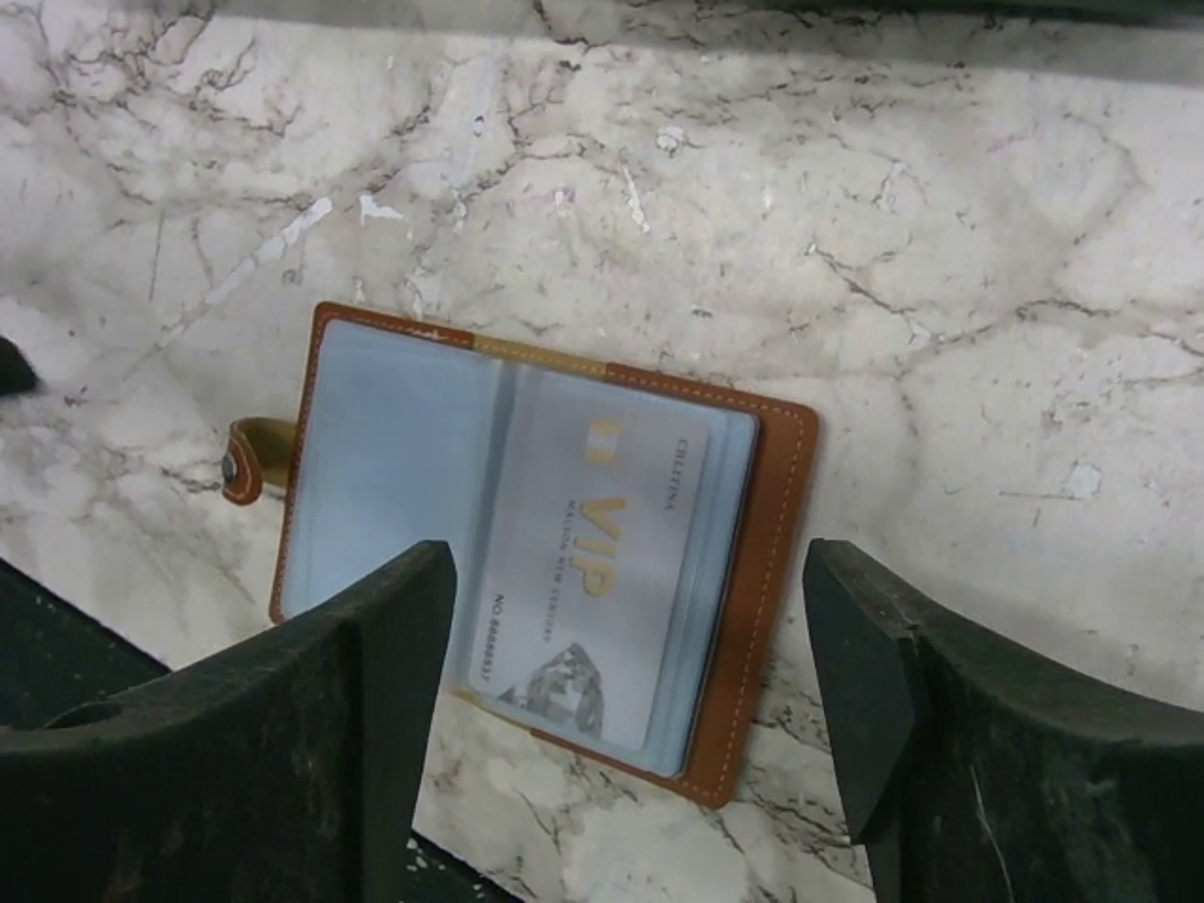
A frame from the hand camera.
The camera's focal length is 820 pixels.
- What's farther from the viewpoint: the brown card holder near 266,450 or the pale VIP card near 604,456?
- the brown card holder
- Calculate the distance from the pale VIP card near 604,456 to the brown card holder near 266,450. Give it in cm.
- roughly 11.6 cm
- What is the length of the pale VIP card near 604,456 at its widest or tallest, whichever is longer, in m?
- roughly 0.088 m
